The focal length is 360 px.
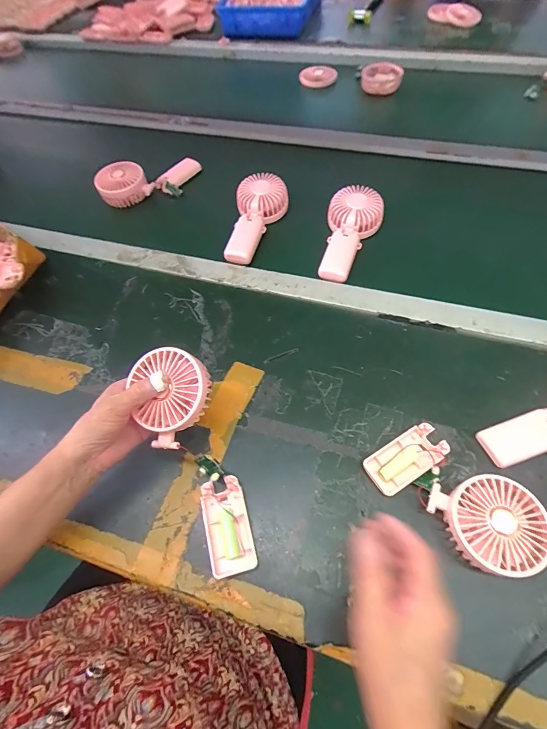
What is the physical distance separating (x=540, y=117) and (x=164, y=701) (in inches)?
52.11

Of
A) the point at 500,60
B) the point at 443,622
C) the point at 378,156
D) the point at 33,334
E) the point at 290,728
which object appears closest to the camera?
the point at 443,622

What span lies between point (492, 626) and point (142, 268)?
64.2 centimetres

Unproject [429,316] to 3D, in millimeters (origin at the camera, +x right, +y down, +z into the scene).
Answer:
(222, -69, 506)

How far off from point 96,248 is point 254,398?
40.8 cm

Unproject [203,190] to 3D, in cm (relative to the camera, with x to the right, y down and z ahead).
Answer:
(-15.1, -37.7, 77.3)

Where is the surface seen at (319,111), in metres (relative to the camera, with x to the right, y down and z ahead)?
(0.128, -0.702, 0.987)

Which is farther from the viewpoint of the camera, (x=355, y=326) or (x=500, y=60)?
(x=500, y=60)

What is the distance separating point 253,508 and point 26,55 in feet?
4.76

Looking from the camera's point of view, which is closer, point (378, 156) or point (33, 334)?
point (33, 334)

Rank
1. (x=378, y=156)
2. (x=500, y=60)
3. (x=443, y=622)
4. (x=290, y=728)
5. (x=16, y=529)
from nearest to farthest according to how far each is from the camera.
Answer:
(x=443, y=622), (x=16, y=529), (x=290, y=728), (x=378, y=156), (x=500, y=60)

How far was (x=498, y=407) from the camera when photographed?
443 millimetres

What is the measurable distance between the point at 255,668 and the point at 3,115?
124.8 centimetres

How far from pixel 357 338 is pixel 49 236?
58.0cm

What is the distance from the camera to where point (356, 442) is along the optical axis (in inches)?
16.81

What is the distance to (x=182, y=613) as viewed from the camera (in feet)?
1.27

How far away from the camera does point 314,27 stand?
44.36 inches

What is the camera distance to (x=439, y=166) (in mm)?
726

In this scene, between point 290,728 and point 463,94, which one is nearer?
point 290,728

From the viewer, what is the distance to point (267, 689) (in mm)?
384

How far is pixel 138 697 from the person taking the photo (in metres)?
0.24

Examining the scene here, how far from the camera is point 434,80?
932mm

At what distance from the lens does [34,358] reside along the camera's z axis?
517 mm
